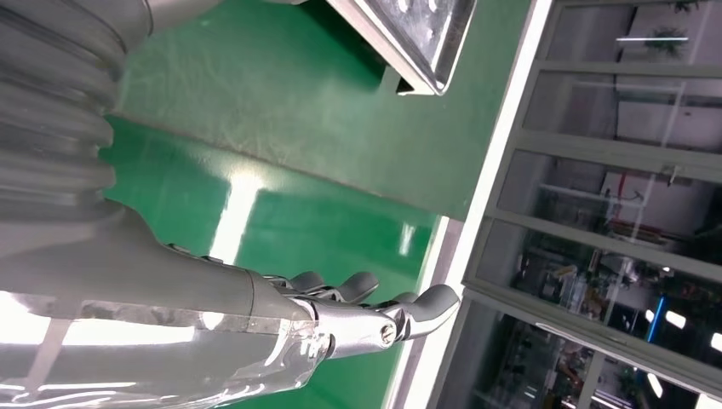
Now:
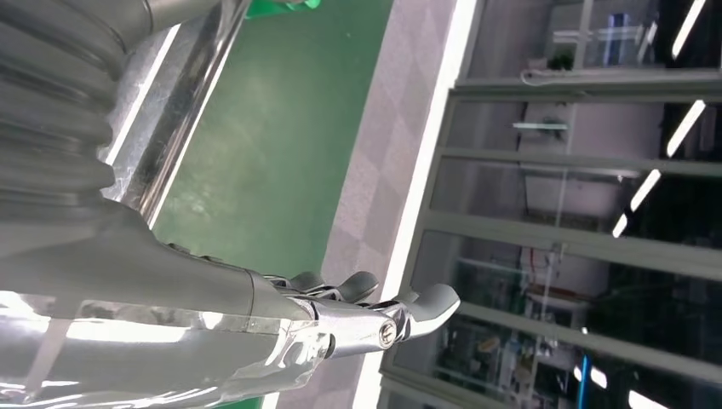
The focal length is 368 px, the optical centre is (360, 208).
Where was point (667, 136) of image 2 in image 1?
out of view
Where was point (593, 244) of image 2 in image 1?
[714, 166]
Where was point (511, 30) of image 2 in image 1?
out of view
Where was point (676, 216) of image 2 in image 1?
out of view
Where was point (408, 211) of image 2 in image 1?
[500, 129]
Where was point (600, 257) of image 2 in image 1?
[718, 182]
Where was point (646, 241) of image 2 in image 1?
out of view
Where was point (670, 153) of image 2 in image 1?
out of view
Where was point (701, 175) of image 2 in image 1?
out of view
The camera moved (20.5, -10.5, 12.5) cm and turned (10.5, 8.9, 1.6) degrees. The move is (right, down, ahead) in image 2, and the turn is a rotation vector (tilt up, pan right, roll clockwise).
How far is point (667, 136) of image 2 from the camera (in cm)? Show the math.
Same point in image 1: out of view, so can't triangulate
Estimated depth ≈ 225.4 cm
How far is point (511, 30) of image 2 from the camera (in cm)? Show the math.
Same point in image 1: out of view, so can't triangulate
Estimated depth ≈ 296.8 cm
